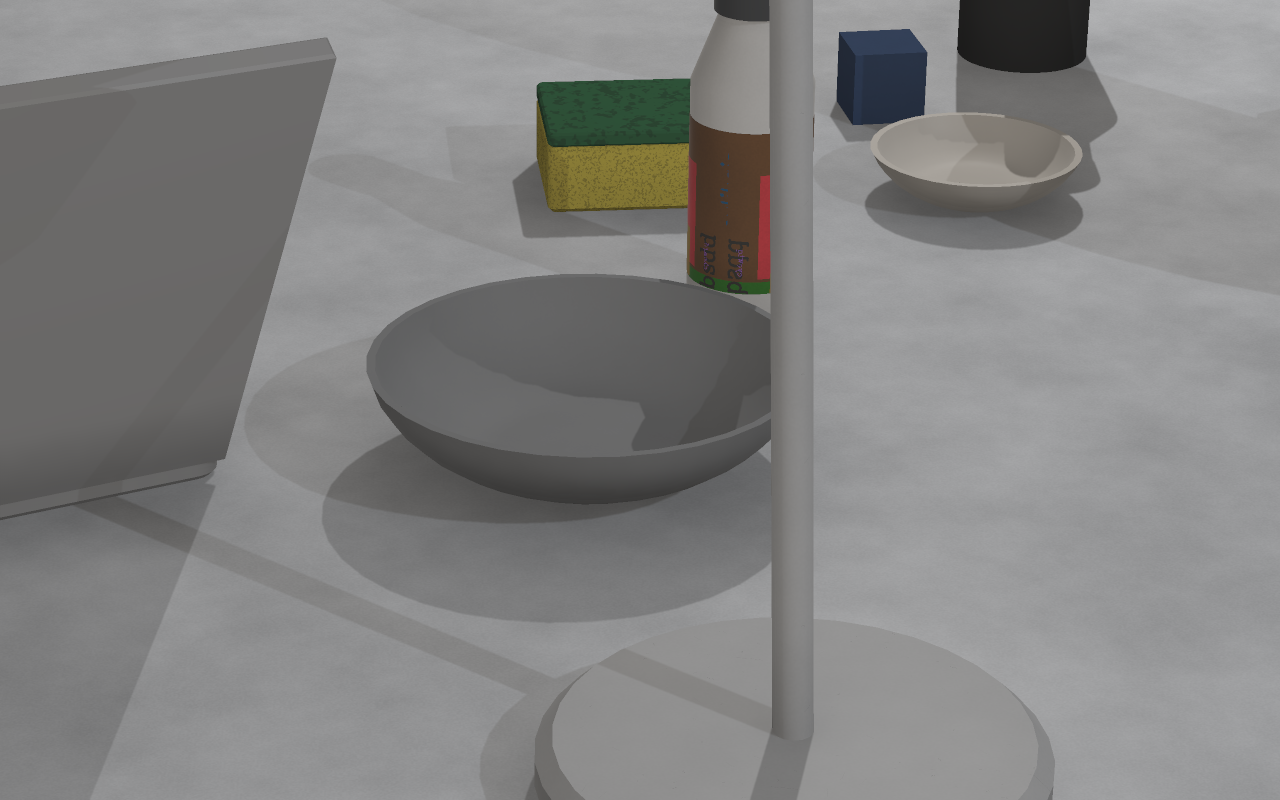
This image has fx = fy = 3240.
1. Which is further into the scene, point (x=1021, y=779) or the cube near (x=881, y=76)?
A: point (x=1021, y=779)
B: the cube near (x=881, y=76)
B: the cube near (x=881, y=76)
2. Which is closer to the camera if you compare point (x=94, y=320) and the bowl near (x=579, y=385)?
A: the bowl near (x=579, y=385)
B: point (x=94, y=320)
B: point (x=94, y=320)
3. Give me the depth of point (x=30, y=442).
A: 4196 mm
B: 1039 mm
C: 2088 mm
B: 1039 mm
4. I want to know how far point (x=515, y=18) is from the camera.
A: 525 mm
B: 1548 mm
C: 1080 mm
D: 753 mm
B: 1548 mm
